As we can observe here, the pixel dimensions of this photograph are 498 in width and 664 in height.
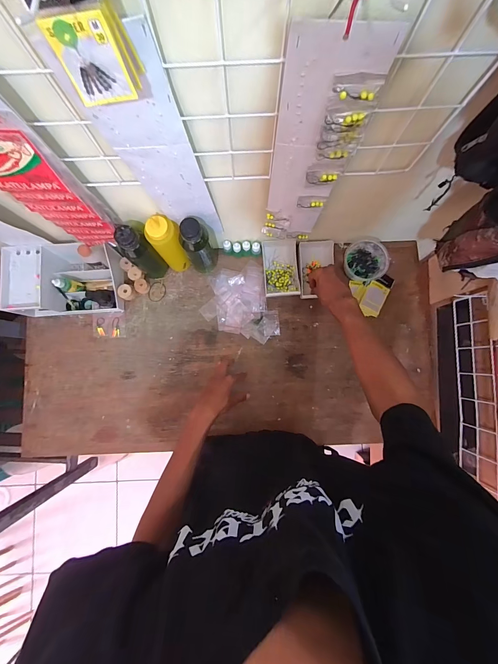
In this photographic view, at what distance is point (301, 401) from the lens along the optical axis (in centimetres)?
69.3

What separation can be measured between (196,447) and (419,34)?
0.590 metres

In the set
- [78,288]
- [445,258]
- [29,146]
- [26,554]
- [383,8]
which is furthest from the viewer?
[26,554]

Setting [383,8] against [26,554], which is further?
[26,554]

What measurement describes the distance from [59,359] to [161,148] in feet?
1.874

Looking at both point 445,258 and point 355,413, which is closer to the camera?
point 445,258

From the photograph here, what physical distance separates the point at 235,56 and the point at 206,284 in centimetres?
47.8

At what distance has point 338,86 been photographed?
287 mm

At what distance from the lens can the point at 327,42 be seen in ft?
0.823

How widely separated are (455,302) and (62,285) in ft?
3.056

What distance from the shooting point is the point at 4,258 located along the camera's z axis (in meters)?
0.630

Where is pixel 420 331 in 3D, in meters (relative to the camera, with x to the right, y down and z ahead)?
(0.416, -0.002, 0.695)

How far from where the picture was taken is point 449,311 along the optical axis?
0.724m

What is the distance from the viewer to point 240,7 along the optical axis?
0.791ft

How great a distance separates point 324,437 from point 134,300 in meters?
0.564

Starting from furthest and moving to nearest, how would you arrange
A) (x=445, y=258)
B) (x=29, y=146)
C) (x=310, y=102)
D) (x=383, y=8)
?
(x=445, y=258)
(x=29, y=146)
(x=310, y=102)
(x=383, y=8)

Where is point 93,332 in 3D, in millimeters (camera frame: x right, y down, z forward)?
(-383, 1, 709)

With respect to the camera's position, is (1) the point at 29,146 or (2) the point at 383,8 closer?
(2) the point at 383,8

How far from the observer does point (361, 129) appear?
333 millimetres

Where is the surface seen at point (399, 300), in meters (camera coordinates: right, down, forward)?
(0.379, -0.079, 0.726)

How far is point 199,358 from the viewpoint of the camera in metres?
0.705

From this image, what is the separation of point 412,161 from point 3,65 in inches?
19.91

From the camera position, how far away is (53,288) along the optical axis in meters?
0.662
